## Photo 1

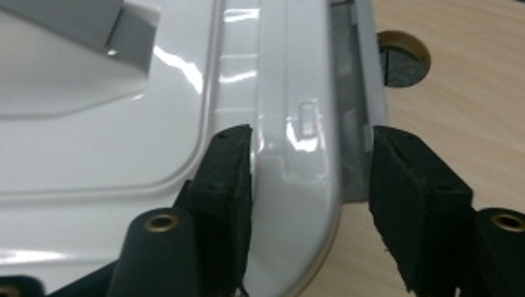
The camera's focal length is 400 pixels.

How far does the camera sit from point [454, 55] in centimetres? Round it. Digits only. 27
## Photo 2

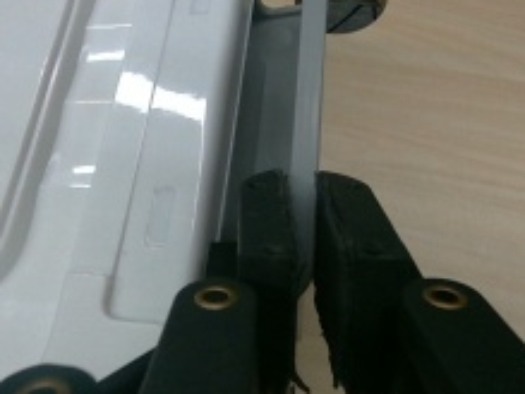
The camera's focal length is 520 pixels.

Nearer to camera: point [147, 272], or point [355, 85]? point [147, 272]
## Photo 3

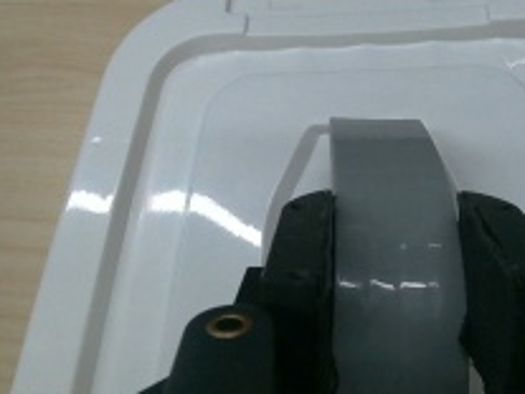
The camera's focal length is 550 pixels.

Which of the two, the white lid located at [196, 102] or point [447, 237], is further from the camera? white lid located at [196, 102]
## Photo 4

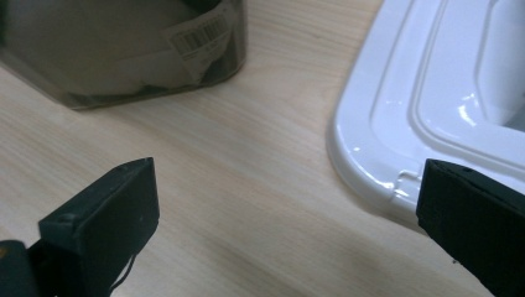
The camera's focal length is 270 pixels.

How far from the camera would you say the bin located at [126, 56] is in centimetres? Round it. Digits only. 13
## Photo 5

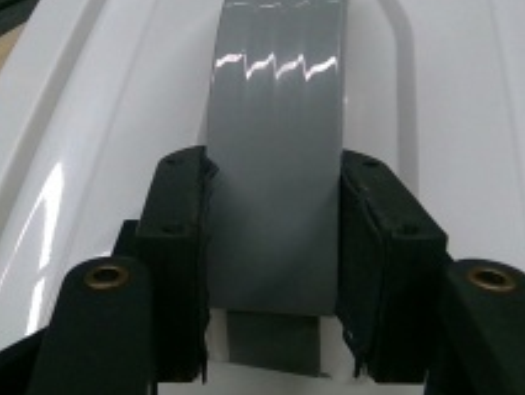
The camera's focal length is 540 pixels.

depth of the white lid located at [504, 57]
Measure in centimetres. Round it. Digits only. 20
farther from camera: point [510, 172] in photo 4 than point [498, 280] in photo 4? yes
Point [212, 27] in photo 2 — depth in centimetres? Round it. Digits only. 14
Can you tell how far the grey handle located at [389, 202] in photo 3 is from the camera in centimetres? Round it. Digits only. 11
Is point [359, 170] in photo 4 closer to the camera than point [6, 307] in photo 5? yes
